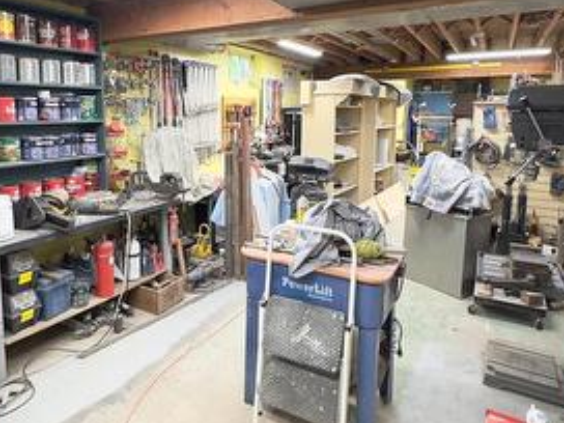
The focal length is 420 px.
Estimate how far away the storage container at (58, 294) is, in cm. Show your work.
Endpoints: (55, 269), (54, 317)
True size ≈ 33.7 cm
Apparent size = √((55 − 54)² + (317 − 269)²) = 48 px
Distance from the camera = focal length × true size ÷ apparent size = 420 × 33.7 ÷ 48 = 294.9 cm
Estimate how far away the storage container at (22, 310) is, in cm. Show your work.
Endpoints: (22, 290), (22, 329)
True size ≈ 25.5 cm
Apparent size = 329 − 290 = 39 px
Distance from the camera = focal length × true size ÷ apparent size = 420 × 25.5 ÷ 39 = 274.6 cm
